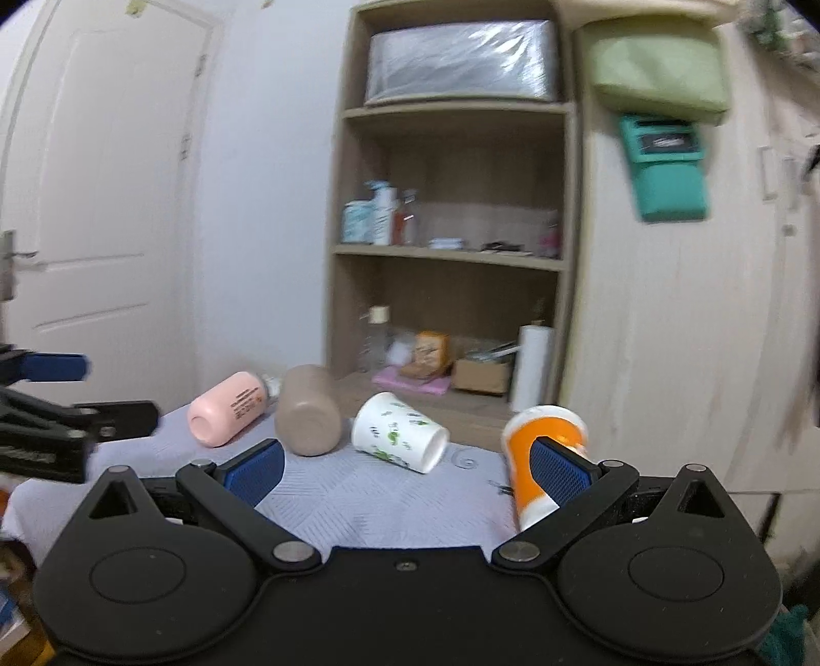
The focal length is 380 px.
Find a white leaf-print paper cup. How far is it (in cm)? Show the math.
Location: (388, 429)
Endpoints: (358, 412), (439, 460)
Apparent size = sqrt((439 - 358)**2 + (460 - 412)**2) = 94 px
Physical size ~ 9.8 cm
Distance from the camera = focal length * physical size / apparent size = 380 * 9.8 / 94 = 39.6 cm
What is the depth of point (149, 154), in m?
1.018
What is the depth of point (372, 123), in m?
0.728
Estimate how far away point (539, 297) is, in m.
0.892
